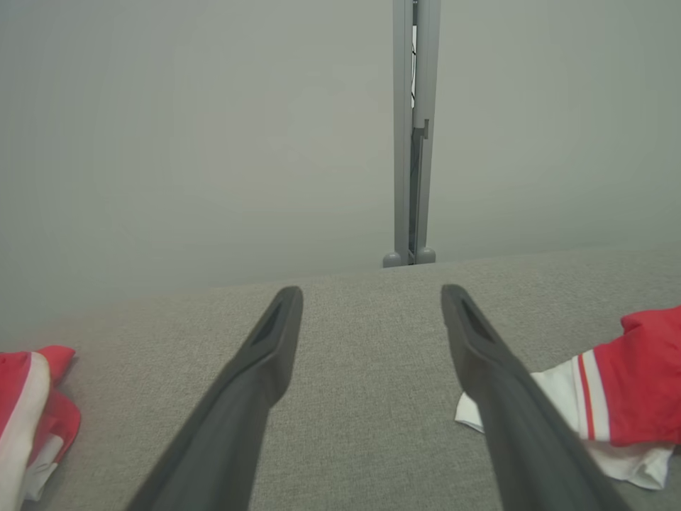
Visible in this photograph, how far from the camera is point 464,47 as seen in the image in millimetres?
567

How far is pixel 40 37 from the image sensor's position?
0.546 meters

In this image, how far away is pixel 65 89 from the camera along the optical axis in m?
0.581

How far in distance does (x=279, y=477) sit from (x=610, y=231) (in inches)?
33.24

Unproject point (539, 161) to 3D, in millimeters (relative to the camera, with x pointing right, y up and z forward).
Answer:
(390, 186, 652)

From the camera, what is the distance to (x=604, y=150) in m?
0.638

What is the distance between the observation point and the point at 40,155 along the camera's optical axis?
629mm

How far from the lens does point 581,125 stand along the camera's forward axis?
61.8cm

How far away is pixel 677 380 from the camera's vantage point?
0.186 m

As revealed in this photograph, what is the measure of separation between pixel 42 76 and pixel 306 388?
2.116 feet

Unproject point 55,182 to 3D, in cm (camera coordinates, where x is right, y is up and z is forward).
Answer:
(-49.6, 12.7, 65.3)

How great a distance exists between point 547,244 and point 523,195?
143 mm

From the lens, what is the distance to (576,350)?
272 mm

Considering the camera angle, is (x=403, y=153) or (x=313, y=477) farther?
(x=403, y=153)

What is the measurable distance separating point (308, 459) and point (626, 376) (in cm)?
21.1

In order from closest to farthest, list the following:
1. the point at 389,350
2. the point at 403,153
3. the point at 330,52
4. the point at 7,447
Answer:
1. the point at 7,447
2. the point at 389,350
3. the point at 330,52
4. the point at 403,153

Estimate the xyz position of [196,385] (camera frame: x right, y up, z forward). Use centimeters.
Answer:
(-11.7, -10.7, 29.4)

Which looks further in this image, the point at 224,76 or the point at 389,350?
the point at 224,76

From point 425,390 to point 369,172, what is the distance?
1.565 ft

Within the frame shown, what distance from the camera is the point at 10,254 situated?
28.30 inches

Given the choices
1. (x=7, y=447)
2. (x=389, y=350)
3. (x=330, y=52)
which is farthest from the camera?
(x=330, y=52)

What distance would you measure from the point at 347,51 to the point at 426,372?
513 mm

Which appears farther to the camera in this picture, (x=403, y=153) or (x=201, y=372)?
(x=403, y=153)
